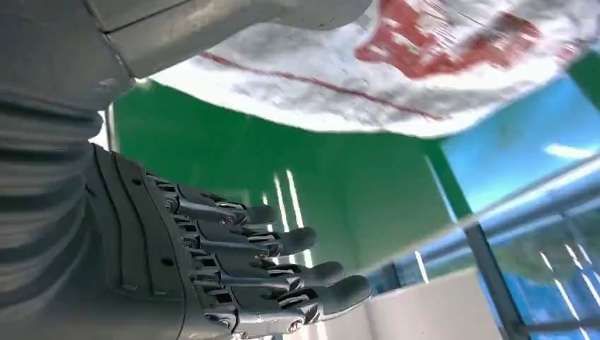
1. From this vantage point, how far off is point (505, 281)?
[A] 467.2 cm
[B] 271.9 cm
[B]
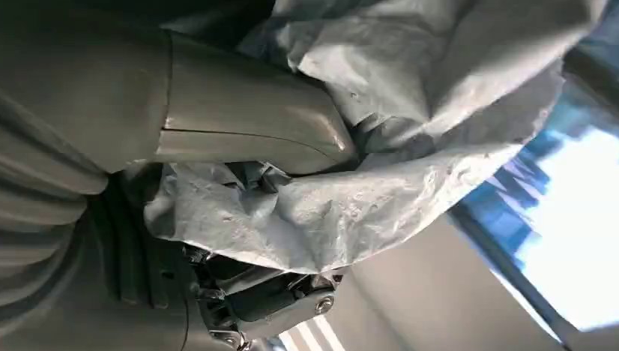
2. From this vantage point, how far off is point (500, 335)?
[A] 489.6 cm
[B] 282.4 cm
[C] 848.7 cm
[B]
